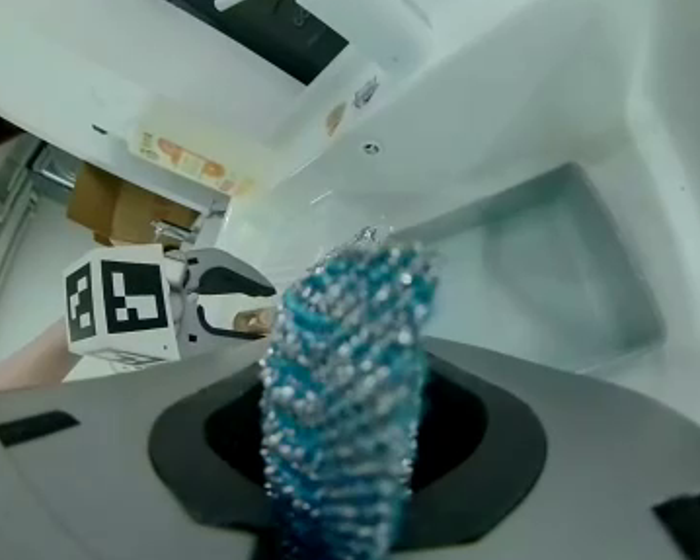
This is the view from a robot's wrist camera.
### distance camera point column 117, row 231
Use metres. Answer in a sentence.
The z-distance from the camera to point column 117, row 231 is 1.292 meters.

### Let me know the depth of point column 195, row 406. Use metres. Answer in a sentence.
Point column 195, row 406 lies at roughly 0.070 meters from the camera.

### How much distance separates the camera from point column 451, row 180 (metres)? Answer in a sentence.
From the lens, point column 451, row 180 is about 0.301 meters away.

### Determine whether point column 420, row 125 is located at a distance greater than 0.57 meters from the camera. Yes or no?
No.

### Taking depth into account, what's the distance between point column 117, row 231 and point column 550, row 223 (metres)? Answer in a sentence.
In the real scene, point column 117, row 231 and point column 550, row 223 are separated by 1.745 meters, point to point.

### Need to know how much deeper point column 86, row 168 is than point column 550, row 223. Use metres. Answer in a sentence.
Seen from the camera, point column 86, row 168 lies further off than point column 550, row 223 by about 0.848 meters.

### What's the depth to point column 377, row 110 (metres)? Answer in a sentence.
Looking through the camera, point column 377, row 110 is about 0.238 meters away.

